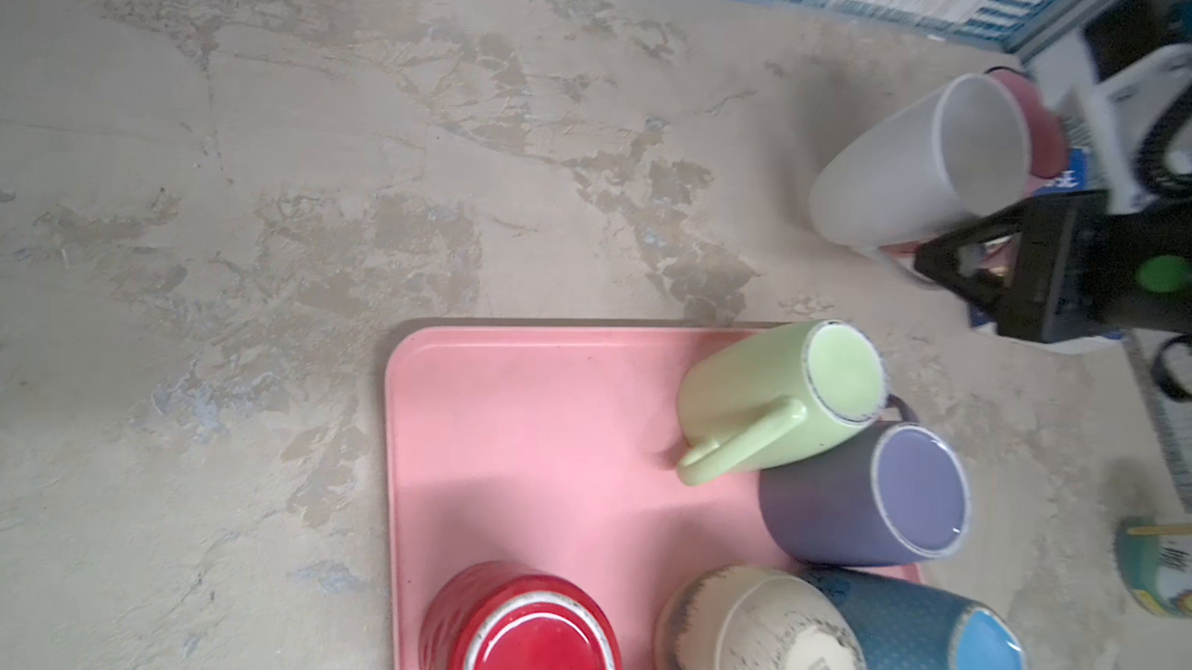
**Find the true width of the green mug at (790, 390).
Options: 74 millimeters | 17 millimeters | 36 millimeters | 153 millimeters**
74 millimeters

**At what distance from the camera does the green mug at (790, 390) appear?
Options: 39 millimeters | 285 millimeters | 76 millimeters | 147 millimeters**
285 millimeters

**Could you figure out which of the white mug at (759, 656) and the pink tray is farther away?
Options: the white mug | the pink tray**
the pink tray

